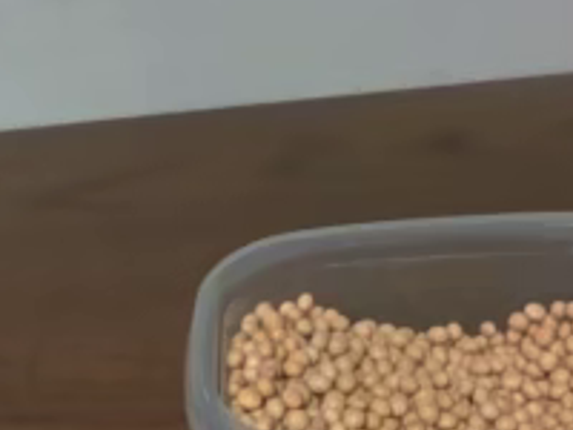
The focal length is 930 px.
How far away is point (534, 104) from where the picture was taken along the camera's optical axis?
1.936ft

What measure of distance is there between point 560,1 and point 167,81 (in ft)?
0.79

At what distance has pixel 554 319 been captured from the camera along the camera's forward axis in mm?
332

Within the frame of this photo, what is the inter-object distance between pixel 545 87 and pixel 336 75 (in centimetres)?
12.6

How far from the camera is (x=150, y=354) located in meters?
0.40

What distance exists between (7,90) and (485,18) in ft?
1.00

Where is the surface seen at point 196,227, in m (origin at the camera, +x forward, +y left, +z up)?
(0.490, 0.049, -0.007)

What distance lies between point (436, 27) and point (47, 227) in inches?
10.74

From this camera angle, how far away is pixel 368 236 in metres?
0.33

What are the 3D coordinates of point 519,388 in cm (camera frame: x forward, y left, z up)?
(31.1, -7.3, -5.6)

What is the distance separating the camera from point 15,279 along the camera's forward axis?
1.502ft

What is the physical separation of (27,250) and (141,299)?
0.08 m

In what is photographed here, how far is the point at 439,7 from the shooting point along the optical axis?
0.60 m

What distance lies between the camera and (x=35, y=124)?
0.62 metres

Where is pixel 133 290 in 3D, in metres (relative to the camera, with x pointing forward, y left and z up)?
(0.442, 0.074, -0.036)

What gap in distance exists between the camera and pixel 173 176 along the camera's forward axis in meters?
0.54

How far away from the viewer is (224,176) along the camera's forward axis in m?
0.54

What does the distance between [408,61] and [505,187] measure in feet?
0.47
